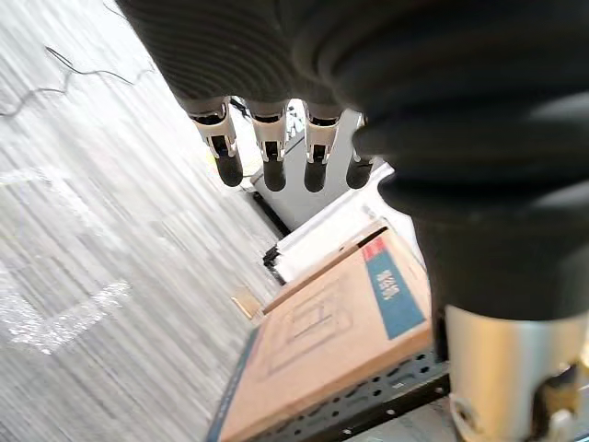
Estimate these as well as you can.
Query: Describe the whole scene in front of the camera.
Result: A black robotic hand with metallic finger joints reaches in from the top and right of the view. Below it, a brown cardboard box with a blue and red label rests by a perforated dark metal piece, with white and grey objects behind it. The floor is a light grey wood-grain pattern with a thin dark cable on it.
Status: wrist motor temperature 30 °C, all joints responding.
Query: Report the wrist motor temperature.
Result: 30 °C
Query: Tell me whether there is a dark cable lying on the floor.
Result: Yes, there is.
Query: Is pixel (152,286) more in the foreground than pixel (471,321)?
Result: Nope
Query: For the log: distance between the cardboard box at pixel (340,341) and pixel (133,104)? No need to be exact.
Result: 1338 mm
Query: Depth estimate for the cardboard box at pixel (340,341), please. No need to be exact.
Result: 582 mm
